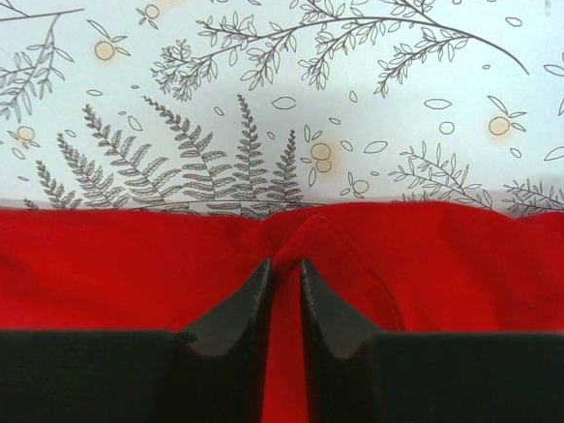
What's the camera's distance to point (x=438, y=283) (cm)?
approx. 16.9 centimetres
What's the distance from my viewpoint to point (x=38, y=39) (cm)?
approx. 17.1 centimetres
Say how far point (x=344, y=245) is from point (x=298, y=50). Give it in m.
approx. 0.087 metres
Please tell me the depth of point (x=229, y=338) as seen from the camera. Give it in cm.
approx. 7.4 centimetres
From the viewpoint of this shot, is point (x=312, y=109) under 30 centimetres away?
yes
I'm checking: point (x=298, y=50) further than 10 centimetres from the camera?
yes
